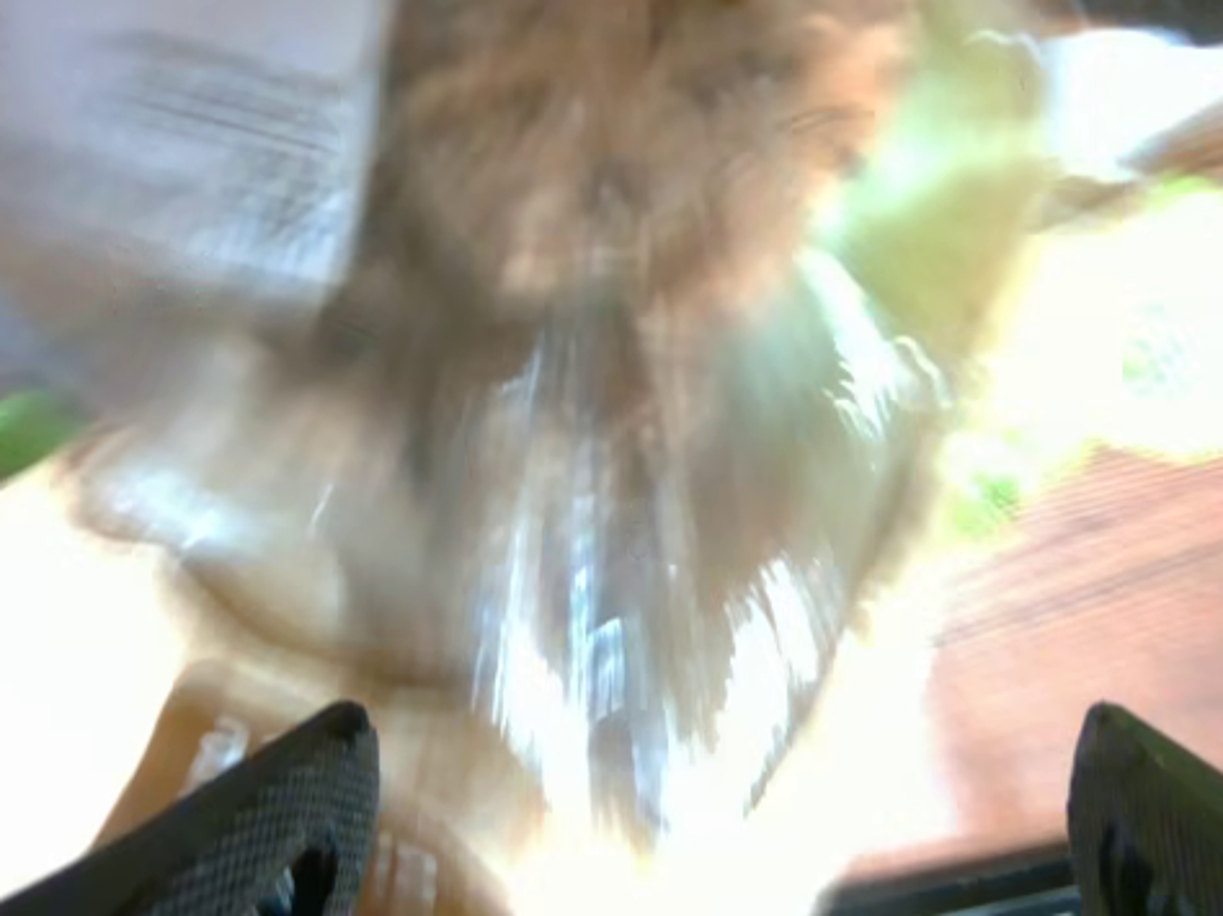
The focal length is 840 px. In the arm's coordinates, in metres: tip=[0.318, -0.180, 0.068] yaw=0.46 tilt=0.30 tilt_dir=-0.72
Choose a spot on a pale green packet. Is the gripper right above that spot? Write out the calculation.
Pale green packet: pixel (1154, 362)
Going straight down, the gripper lands at: (662, 358)
Error right in the picture ≈ 0.097 m
Error up in the picture ≈ -0.007 m
Picture right, in the arm's axes = (cos(yaw), sin(yaw)) = (cos(0.46), sin(0.46)) = (0.896, 0.444)
Picture up, in the arm's axes = (-sin(yaw), cos(yaw)) = (-0.444, 0.896)
Move = error right × picture right + error up × picture up = 0.097 × (0.896, 0.444) + (-0.007) × (-0.444, 0.896) = (0.090, 0.037) m
Target = tip + move = (0.318, -0.180) + (0.090, 0.037) = (0.408, -0.143) m
Distance to move = √(0.090² + 0.037²) = 0.097 m
Lined up (within 0.02 m)? 0.097 ≥ 0.02, so no
